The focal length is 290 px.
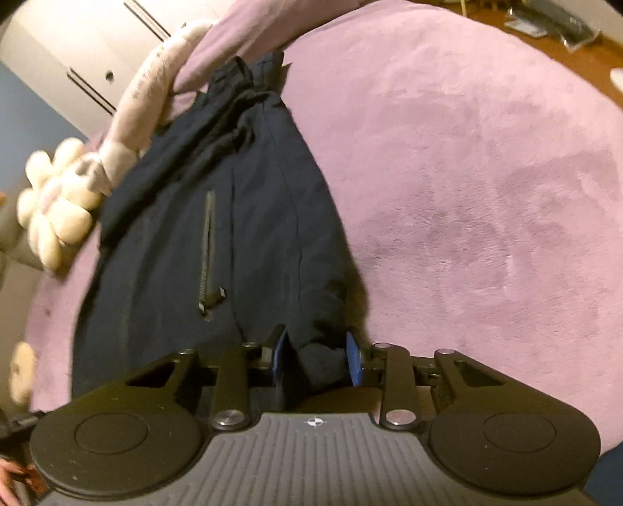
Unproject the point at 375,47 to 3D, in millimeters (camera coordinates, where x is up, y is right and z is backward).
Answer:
(310, 86, -324)

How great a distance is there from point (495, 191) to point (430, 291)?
75 millimetres

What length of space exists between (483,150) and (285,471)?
0.665ft

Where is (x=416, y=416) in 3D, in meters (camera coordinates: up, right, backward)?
(-0.034, 0.023, -0.057)

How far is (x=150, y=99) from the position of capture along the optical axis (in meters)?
0.627

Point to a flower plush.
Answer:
(51, 218)

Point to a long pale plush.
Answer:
(148,109)

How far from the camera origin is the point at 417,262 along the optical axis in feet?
0.514

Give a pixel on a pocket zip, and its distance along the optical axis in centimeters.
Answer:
(208, 253), 22.3 centimeters

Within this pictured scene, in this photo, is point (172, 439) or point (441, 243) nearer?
point (172, 439)

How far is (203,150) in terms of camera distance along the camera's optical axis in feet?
1.161

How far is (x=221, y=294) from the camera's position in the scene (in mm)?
188

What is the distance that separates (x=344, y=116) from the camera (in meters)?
0.264

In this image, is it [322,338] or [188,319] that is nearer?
[322,338]

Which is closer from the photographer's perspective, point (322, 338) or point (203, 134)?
point (322, 338)

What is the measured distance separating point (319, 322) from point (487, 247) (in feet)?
0.327

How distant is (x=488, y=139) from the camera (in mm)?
162

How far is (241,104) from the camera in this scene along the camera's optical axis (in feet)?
1.178

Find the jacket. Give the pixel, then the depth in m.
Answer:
(253, 253), 0.191 m

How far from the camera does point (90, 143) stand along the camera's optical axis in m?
1.047

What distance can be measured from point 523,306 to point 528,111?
15.2 centimetres
